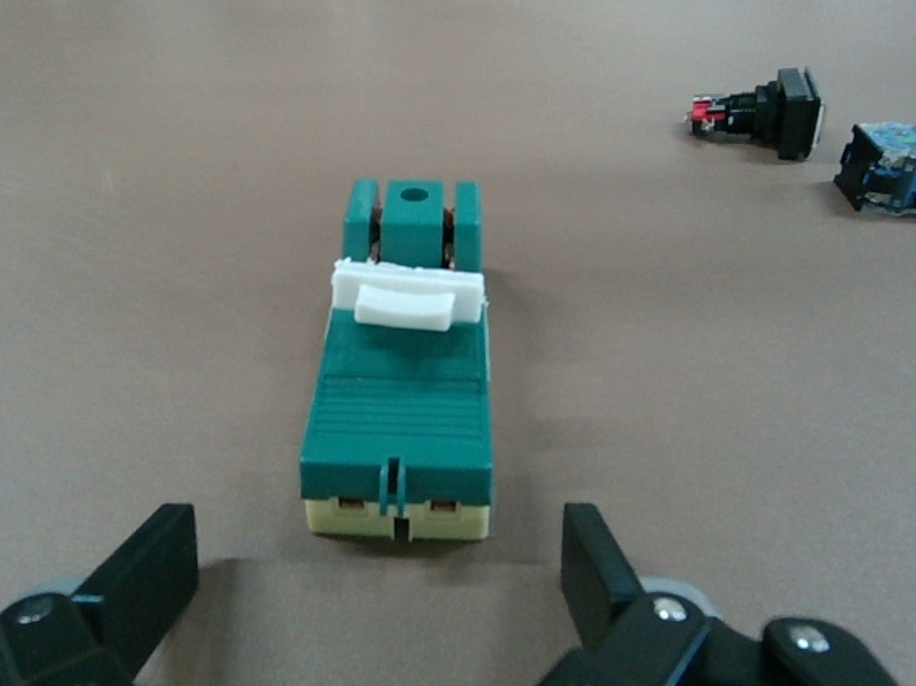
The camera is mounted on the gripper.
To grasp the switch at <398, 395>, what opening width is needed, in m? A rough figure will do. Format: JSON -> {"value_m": 0.04}
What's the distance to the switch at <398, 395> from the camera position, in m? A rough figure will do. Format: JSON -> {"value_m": 0.15}
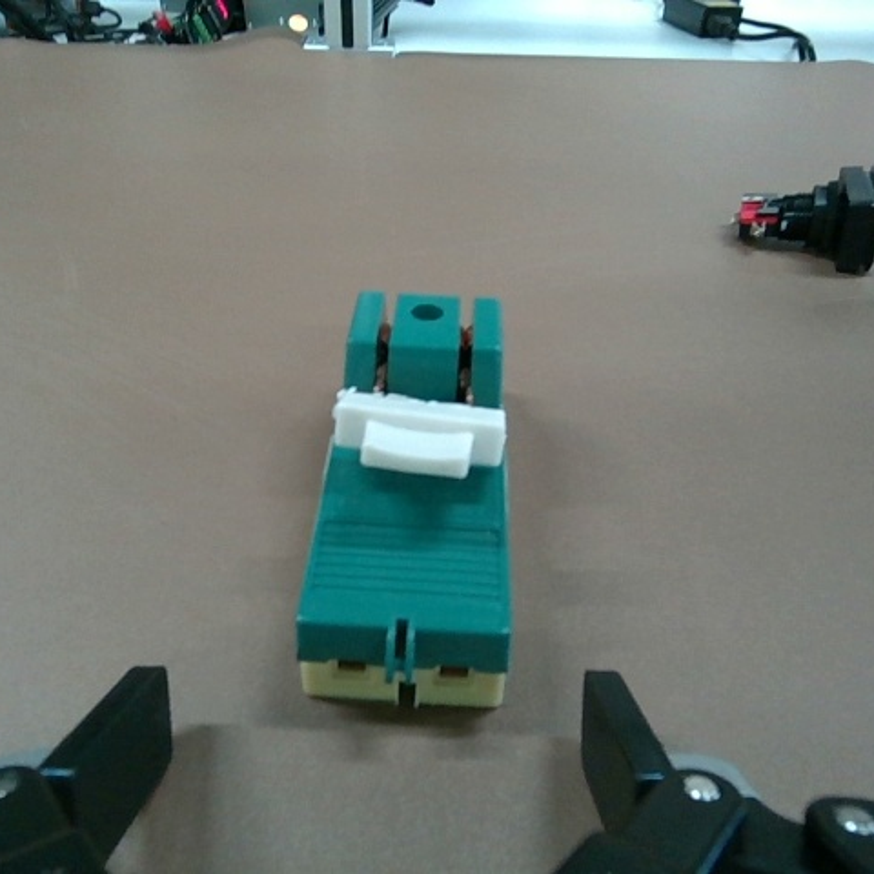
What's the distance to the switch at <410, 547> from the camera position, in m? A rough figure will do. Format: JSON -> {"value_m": 0.15}
